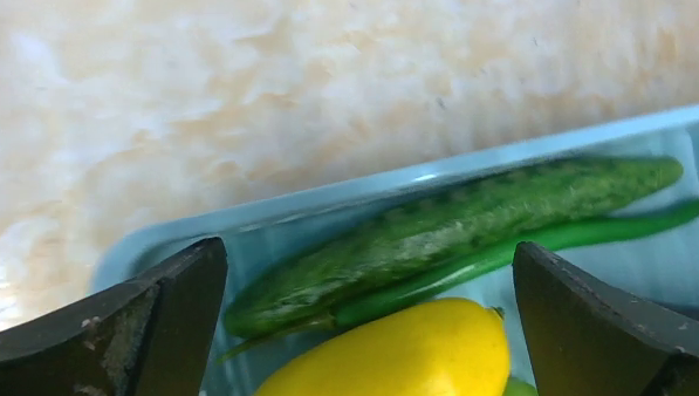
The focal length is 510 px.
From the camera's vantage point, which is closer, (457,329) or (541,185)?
(457,329)

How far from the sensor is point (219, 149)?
0.220 meters

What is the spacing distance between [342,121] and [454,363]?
115mm

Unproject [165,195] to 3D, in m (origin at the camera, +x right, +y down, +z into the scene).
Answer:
(-0.077, -0.001, 0.215)

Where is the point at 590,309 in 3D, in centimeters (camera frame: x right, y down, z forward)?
(4.6, 2.1, 9.5)

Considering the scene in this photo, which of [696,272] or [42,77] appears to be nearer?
[42,77]

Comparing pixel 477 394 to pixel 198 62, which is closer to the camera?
pixel 477 394

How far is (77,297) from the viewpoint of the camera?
0.207 metres

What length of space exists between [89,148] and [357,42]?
0.125 metres

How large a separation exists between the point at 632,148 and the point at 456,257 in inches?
5.06

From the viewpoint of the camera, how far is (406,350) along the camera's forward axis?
18.3cm

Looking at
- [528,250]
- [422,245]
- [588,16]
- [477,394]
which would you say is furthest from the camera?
[588,16]

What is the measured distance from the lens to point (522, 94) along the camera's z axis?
251 millimetres

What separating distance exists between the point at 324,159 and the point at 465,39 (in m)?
0.093

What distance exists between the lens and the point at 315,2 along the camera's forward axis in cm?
23.1

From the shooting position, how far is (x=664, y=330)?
3.16 inches

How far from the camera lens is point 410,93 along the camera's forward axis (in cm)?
23.9

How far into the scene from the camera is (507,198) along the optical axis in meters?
0.214

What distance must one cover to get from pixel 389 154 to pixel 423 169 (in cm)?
8.5

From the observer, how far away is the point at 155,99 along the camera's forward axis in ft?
0.708

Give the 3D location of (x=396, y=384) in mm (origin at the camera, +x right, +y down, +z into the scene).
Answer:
(16, 65, 177)

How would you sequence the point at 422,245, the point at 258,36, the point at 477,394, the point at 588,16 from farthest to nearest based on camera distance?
the point at 588,16, the point at 258,36, the point at 422,245, the point at 477,394

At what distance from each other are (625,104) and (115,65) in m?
0.251
